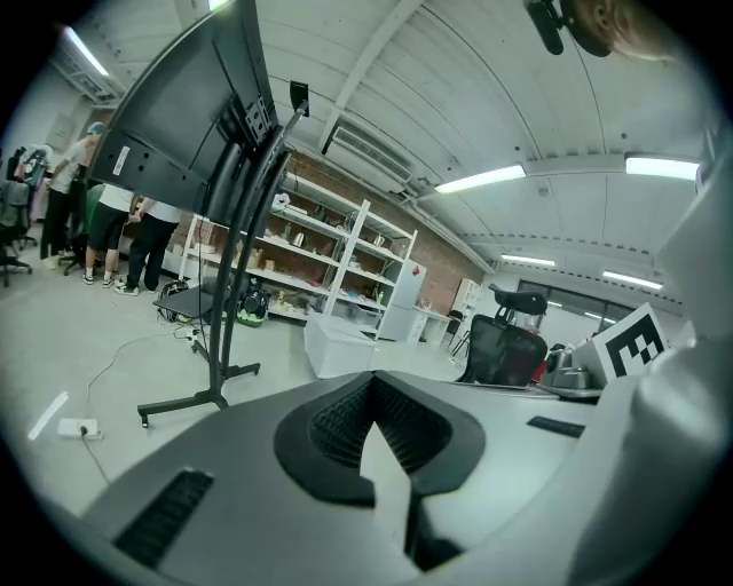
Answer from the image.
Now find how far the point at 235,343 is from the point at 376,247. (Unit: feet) 7
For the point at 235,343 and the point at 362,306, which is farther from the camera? point at 362,306
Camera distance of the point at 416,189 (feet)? 10
